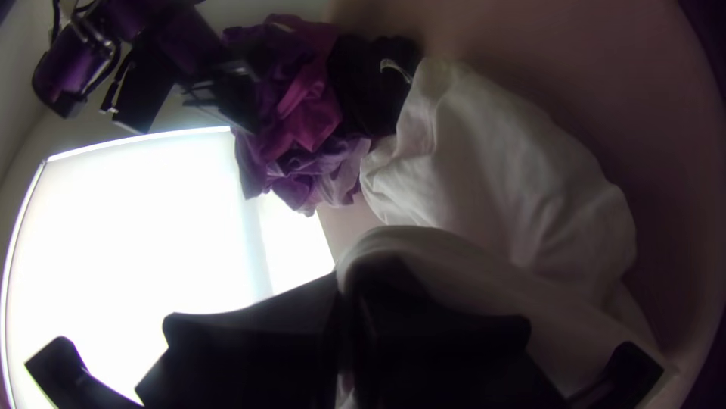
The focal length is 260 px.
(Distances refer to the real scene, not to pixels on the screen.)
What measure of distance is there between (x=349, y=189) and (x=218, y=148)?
2.365 ft

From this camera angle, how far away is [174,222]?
669mm

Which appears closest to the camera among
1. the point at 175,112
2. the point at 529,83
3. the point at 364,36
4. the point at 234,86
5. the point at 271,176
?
the point at 529,83

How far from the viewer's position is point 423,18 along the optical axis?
21.6 centimetres

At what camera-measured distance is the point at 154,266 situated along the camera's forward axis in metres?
0.58

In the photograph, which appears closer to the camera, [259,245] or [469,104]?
[469,104]

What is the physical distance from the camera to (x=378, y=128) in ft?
0.92

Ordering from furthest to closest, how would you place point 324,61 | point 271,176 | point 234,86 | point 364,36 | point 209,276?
point 209,276
point 271,176
point 364,36
point 324,61
point 234,86

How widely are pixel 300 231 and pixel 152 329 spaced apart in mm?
524

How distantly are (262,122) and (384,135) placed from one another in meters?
0.15

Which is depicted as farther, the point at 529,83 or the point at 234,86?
the point at 234,86

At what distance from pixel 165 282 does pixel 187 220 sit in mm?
204

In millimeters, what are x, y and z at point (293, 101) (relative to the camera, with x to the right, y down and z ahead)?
(-58, -122, 273)

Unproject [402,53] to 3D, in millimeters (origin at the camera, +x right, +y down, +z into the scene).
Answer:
(61, -163, 233)

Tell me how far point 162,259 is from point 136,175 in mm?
359

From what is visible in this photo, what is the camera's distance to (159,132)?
83.2 centimetres

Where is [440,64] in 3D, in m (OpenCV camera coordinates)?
(0.072, -0.109, 0.165)

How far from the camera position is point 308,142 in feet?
0.96

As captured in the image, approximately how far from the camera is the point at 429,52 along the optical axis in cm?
22.1

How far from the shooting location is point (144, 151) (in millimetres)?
760

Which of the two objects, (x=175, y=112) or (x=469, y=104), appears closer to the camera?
(x=469, y=104)

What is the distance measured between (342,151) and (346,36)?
177mm

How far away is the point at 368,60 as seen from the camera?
0.26m
